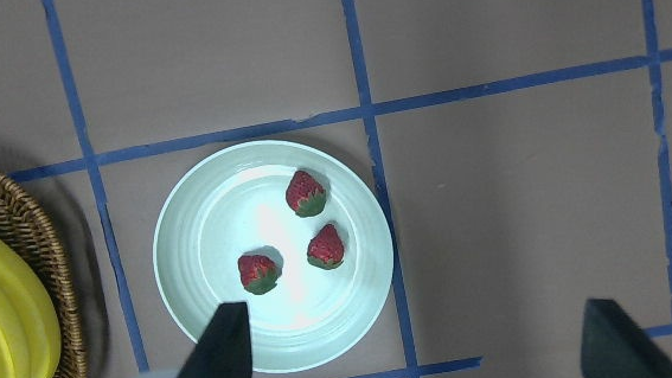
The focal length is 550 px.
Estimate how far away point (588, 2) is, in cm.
44.6
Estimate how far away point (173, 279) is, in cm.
46.5
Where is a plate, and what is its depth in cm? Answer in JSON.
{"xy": [228, 211], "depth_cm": 46.8}
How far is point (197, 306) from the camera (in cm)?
47.3
